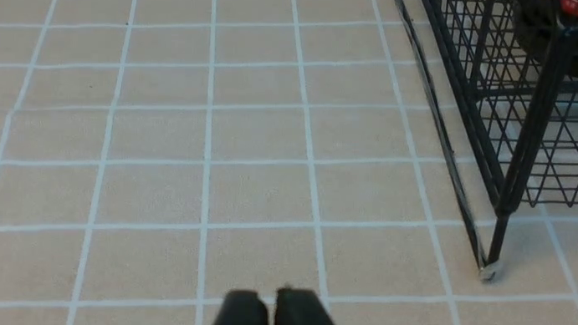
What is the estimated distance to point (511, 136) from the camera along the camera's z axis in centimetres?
36.4

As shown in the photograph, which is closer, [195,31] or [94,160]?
[94,160]

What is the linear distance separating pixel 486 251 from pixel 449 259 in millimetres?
17

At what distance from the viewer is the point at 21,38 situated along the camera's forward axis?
0.42m

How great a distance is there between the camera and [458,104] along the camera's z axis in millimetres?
383

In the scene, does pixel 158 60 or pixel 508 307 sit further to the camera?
pixel 158 60

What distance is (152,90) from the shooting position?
0.39 meters

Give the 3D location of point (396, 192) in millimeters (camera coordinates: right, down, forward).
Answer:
(48, 13, 339)

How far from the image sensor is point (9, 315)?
0.28m

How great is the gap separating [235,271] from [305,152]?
0.08 meters

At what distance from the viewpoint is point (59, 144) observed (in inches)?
13.82

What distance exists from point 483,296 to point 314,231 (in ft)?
0.23

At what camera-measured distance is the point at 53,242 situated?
0.31m

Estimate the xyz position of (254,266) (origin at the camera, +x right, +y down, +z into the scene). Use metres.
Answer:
(-0.014, 0.042, 0.303)

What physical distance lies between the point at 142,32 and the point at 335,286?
20.5 centimetres

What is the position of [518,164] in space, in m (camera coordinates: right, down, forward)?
(0.083, 0.001, 0.278)

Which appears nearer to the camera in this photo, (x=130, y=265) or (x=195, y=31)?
(x=130, y=265)

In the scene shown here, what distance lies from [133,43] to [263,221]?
15.3 centimetres

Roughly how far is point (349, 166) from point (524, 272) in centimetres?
8.9

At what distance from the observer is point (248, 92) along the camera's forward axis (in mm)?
389

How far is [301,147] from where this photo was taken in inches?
14.13
